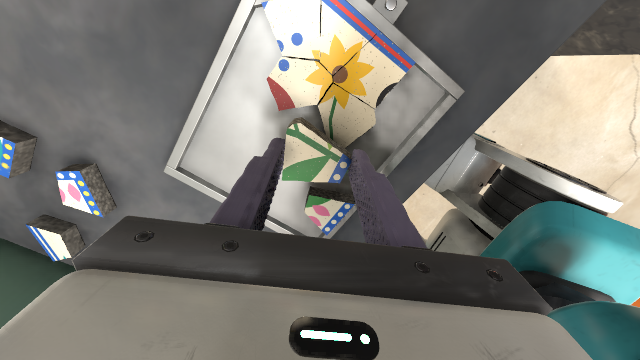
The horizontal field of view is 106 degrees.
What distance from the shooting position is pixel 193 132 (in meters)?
0.241

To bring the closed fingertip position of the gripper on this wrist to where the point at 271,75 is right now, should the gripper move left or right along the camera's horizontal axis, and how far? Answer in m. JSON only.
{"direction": "left", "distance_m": 0.040}

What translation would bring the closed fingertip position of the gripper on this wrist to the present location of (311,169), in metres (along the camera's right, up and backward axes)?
(-0.006, -0.011, 0.001)

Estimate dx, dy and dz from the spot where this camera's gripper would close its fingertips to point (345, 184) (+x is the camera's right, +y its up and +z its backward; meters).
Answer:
(0.031, -0.025, -0.070)

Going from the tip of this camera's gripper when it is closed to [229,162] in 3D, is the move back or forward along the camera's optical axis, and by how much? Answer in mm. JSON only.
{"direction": "forward", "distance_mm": 57}

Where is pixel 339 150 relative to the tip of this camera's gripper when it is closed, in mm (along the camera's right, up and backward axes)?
(18, 5, 7)

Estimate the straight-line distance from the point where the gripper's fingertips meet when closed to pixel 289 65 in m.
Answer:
0.080

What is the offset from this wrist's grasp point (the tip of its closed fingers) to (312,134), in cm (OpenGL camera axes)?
(-0.4, 1.7, 1.5)

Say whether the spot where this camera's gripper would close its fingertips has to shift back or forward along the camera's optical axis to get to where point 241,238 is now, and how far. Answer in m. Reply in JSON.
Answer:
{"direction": "back", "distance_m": 0.133}

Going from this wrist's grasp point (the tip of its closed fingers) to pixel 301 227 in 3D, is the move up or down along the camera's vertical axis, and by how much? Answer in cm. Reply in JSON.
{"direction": "down", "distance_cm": 8.0}

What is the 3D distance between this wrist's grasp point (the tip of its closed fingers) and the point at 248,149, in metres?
0.091

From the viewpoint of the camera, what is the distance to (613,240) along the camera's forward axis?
0.929 feet

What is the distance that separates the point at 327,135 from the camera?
0.229m

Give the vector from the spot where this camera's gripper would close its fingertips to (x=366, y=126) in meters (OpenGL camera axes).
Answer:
(0.045, 0.030, -0.018)

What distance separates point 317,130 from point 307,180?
0.044 meters

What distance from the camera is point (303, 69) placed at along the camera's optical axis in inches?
8.01

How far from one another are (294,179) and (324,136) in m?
0.045

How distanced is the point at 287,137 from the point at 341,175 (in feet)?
0.184

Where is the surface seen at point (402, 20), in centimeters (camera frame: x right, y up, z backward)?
(7.2, 13.9, -21.1)

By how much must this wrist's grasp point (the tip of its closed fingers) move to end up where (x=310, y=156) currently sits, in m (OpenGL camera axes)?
(-0.006, 0.000, 0.007)
